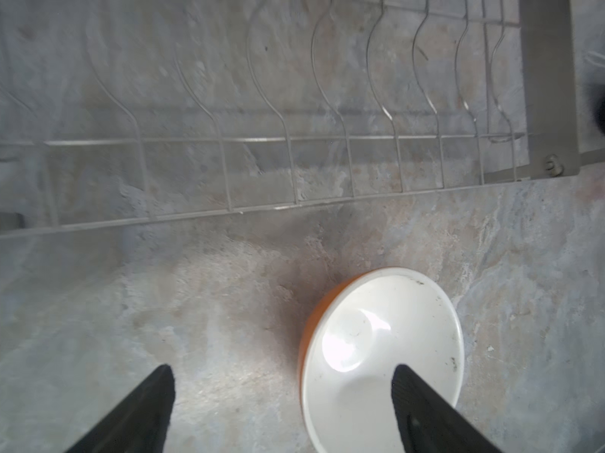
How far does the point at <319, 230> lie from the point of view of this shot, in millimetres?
199mm.
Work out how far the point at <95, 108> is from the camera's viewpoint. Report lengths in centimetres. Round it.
14cm.
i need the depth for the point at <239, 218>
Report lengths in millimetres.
175mm.
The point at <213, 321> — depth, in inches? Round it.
7in.
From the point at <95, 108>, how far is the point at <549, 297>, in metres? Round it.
0.46m.
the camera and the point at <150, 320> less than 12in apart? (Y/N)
Y.
